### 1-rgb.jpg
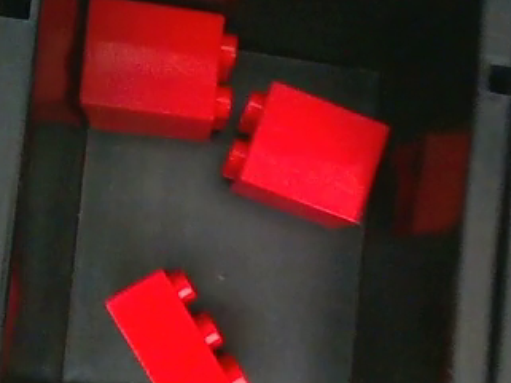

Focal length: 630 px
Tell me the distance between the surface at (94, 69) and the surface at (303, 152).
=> ~2.5 inches
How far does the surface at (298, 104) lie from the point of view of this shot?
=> I'd say 7.6 inches.
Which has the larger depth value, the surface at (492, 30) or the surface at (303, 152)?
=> The surface at (303, 152).
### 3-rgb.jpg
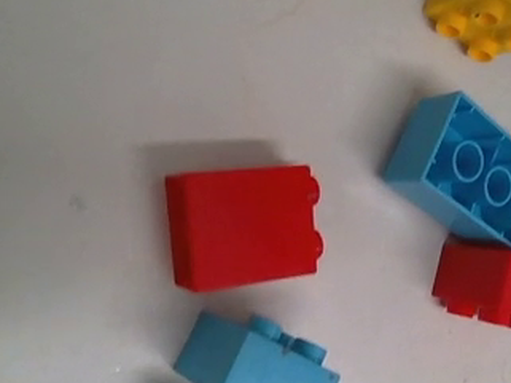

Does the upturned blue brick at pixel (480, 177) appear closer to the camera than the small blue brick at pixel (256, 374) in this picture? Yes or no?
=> No
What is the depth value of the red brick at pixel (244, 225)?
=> It's 6.7 inches away.
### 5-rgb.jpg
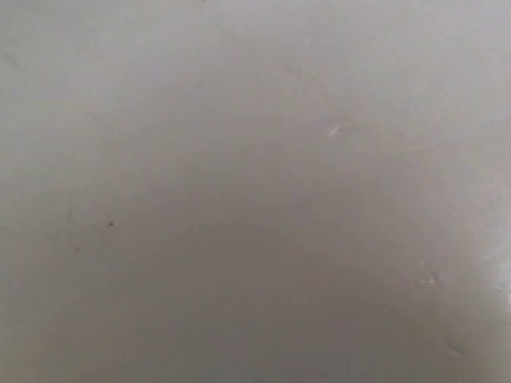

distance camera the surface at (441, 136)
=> That's 3.3 inches.
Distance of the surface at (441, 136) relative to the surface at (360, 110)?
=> Around 0.5 inches.
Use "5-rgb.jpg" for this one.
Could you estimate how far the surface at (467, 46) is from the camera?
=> 3.3 inches from the camera.
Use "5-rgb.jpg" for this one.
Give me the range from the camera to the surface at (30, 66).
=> Approximately 3.2 inches.
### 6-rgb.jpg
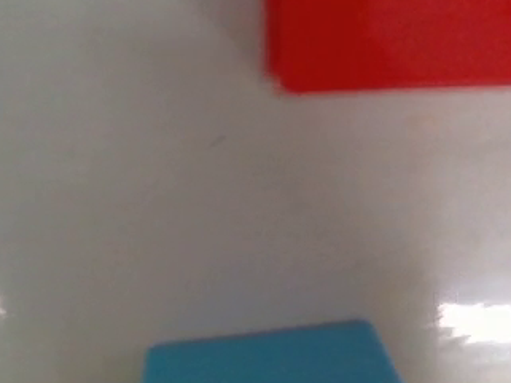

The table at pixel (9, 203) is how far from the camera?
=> Around 3.1 inches.
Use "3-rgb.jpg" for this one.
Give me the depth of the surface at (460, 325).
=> About 8.9 inches.
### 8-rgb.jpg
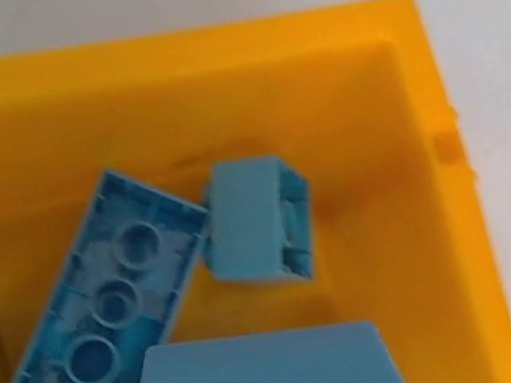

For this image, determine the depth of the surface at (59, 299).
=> That's 6.4 inches.
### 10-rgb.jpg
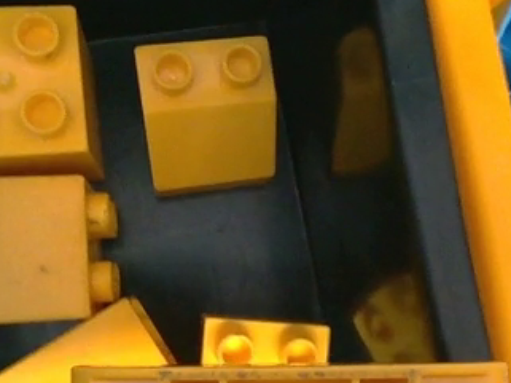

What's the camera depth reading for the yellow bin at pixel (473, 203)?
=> Its depth is about 4.2 inches.
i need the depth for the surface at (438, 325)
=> Estimated at 4.1 inches.
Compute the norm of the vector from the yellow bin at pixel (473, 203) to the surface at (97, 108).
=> About 4.2 inches apart.
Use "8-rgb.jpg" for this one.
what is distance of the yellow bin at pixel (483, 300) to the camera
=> Estimated at 5.0 inches.
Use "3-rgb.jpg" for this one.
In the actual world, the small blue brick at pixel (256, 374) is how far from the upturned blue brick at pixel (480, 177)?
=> Looks like 4.0 inches.
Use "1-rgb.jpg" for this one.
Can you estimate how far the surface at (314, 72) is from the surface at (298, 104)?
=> Best guess: 1.4 inches.
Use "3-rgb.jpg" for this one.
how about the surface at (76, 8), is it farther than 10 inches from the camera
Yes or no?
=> No
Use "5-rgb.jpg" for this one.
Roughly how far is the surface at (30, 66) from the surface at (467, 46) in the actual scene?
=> That's roughly 2.2 inches.
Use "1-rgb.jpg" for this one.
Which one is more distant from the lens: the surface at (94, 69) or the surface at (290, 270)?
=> The surface at (290, 270) sits farther back.
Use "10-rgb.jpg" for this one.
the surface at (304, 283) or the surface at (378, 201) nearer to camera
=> The surface at (378, 201) is closer to the camera.
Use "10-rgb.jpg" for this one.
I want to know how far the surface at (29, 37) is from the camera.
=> The surface at (29, 37) sits about 5.4 inches away.
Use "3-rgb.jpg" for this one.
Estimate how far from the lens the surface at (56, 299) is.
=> The depth is 6.4 inches.
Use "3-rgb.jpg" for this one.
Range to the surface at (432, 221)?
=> Its depth is about 8.6 inches.
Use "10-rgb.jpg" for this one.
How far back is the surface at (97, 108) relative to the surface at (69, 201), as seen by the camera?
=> Just about 1.3 inches.
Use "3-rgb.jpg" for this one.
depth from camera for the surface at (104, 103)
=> The camera is 6.7 inches from the surface at (104, 103).
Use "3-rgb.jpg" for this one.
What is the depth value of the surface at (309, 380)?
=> It's 6.3 inches away.
